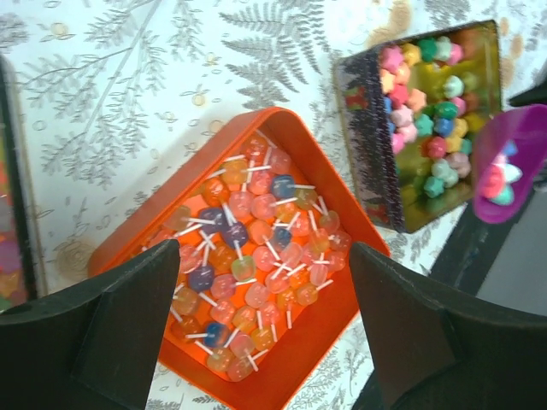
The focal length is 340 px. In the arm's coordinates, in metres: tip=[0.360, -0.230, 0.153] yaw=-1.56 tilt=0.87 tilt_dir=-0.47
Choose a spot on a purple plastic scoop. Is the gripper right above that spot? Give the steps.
Purple plastic scoop: pixel (521, 125)
Going straight down, the gripper lands at: (188, 213)
Error right in the image: about 0.246 m
Error up in the image: about 0.069 m
Image right, in the arm's axes = (cos(yaw), sin(yaw)) = (cos(-1.56), sin(-1.56)) = (0.011, -1.000)
Image up, in the arm's axes = (-sin(yaw), cos(yaw)) = (1.000, 0.011)
Move = error right * image right + error up * image up = 0.246 * (0.011, -1.000) + 0.069 * (1.000, 0.011) = (0.072, -0.245) m
Target = tip + move = (0.360, -0.230) + (0.072, -0.245) = (0.432, -0.475) m
Distance to move = sqrt(0.072^2 + (-0.245)^2) = 0.255 m
Lined up (within 0.02 m)? 0.255 >= 0.02, so no
